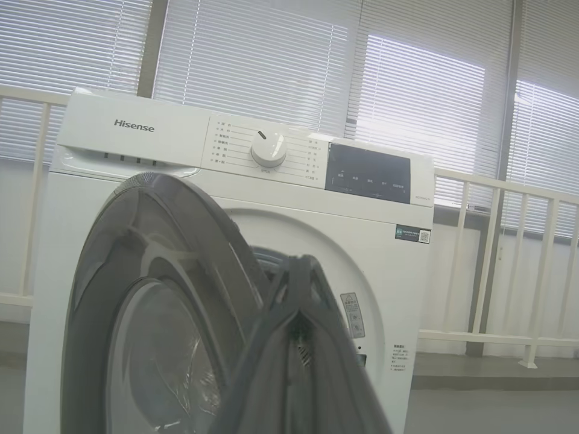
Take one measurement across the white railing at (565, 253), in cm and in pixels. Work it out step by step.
Real span ≈ 87.6 cm
Opposite edges: (547, 345), (577, 196)
Span in the image = √((577 - 547)² + (345 - 196)²) = 152 px
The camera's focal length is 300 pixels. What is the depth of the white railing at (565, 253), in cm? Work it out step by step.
Distance = focal length × real span / span in the image = 300 × 87.6 / 152 = 172.9 cm
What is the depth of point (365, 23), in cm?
162.9
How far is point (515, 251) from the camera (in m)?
1.64
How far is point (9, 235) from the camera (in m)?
1.17
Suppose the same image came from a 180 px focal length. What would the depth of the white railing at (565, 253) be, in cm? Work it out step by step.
Distance = focal length × real span / span in the image = 180 × 87.6 / 152 = 103.7 cm
